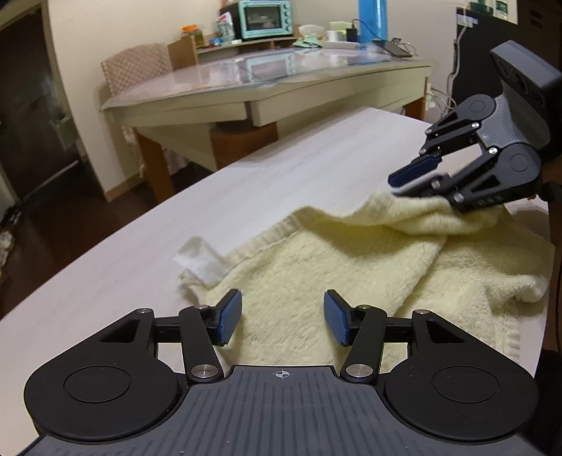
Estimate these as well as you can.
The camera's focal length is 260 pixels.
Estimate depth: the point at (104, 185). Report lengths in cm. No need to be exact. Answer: 151 centimetres
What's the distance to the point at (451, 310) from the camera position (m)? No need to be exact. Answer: 0.14 metres
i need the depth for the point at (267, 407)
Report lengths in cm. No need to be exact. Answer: 5 centimetres
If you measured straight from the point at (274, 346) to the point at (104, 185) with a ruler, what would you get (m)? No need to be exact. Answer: 1.88 metres
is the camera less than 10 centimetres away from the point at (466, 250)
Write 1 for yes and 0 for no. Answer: 0
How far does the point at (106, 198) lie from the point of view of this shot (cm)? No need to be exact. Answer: 157 centimetres
